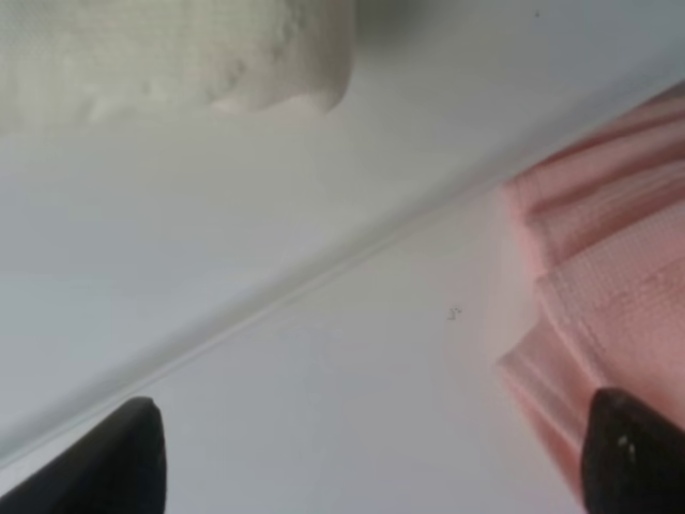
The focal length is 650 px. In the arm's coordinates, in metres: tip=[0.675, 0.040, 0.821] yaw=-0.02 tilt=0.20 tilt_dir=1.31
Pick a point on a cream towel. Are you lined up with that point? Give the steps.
Cream towel: pixel (172, 54)
Going straight down, the gripper lands at: (344, 297)
Error right in the picture ≈ -0.032 m
Error up in the picture ≈ 0.066 m
Picture right, in the arm's axes = (cos(yaw), sin(yaw)) = (cos(-0.02), sin(-0.02)) = (1.000, -0.020)
Picture up, in the arm's axes = (-sin(yaw), cos(yaw)) = (0.020, 1.000)
Move = error right · picture right + error up · picture up = -0.032 · (1.000, -0.020) + 0.066 · (0.020, 1.000) = (-0.031, 0.067) m
Target = tip + move = (0.675, 0.040) + (-0.031, 0.067) = (0.644, 0.107) m
Distance to move = √((-0.031)² + 0.067²) = 0.074 m
Lined up (within 0.02 m)? 0.074 ≥ 0.02, so no
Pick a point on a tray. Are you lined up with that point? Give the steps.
Tray: pixel (161, 237)
Going straight down, the gripper lands at: (344, 297)
Error right in the picture ≈ -0.055 m
Error up in the picture ≈ 0.022 m
Picture right, in the arm's axes = (cos(yaw), sin(yaw)) = (cos(-0.02), sin(-0.02)) = (1.000, -0.020)
Picture up, in the arm's axes = (-sin(yaw), cos(yaw)) = (0.020, 1.000)
Move = error right · picture right + error up · picture up = -0.055 · (1.000, -0.020) + 0.022 · (0.020, 1.000) = (-0.055, 0.023) m
Target = tip + move = (0.675, 0.040) + (-0.055, 0.023) = (0.620, 0.063) m
Distance to move = √((-0.055)² + 0.023²) = 0.060 m
Lined up (within 0.02 m)? 0.060 ≥ 0.02, so no
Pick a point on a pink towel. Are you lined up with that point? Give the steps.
Pink towel: pixel (610, 278)
Going straight down, the gripper lands at: (344, 297)
Error right in the picture ≈ 0.084 m
Error up in the picture ≈ 0.006 m
Picture right, in the arm's axes = (cos(yaw), sin(yaw)) = (cos(-0.02), sin(-0.02)) = (1.000, -0.020)
Picture up, in the arm's axes = (-sin(yaw), cos(yaw)) = (0.020, 1.000)
Move = error right · picture right + error up · picture up = 0.084 · (1.000, -0.020) + 0.006 · (0.020, 1.000) = (0.084, 0.004) m
Target = tip + move = (0.675, 0.040) + (0.084, 0.004) = (0.759, 0.044) m
Distance to move = √(0.084² + 0.004²) = 0.084 m
Lined up (within 0.02 m)? 0.084 ≥ 0.02, so no
